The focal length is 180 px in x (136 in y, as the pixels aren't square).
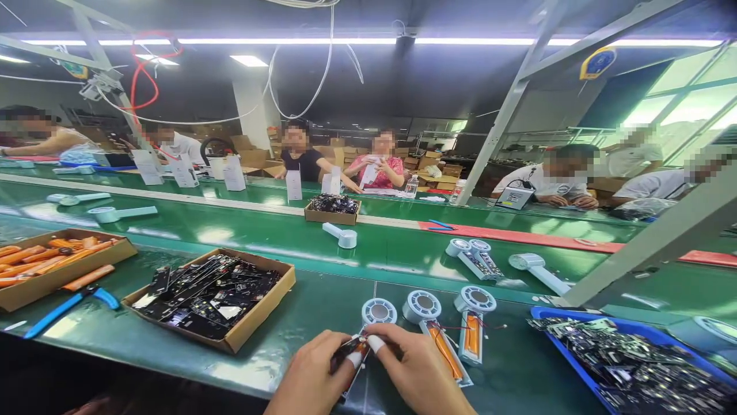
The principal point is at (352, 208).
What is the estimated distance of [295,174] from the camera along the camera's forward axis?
0.91 meters

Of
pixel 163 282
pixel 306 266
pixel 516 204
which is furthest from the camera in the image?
pixel 516 204

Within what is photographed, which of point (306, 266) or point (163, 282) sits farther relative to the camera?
point (306, 266)

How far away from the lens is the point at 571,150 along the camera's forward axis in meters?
1.04

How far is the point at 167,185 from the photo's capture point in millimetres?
1220

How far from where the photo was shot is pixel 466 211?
117.4 centimetres

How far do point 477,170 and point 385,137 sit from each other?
67.2 centimetres

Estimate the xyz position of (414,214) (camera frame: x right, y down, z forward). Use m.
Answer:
(0.421, 0.054, 1.234)

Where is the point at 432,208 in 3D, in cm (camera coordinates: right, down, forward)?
(51.5, 0.4, 117.8)

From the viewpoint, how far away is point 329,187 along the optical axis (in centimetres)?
86.2

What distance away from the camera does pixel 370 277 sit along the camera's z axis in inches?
17.76

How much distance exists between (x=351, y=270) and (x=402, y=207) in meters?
0.86

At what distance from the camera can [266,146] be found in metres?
5.29

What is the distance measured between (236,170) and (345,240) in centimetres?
86.2

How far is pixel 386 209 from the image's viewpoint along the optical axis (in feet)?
4.14

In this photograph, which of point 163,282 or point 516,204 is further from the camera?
point 516,204

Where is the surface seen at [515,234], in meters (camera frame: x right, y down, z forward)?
(0.696, 0.152, 0.774)

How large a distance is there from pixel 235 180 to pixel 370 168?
2.510 feet

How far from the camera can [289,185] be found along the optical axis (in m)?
0.90

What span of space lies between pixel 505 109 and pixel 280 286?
114.3 centimetres

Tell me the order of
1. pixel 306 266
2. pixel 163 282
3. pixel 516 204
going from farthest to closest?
pixel 516 204 → pixel 306 266 → pixel 163 282

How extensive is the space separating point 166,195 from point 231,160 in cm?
39.0
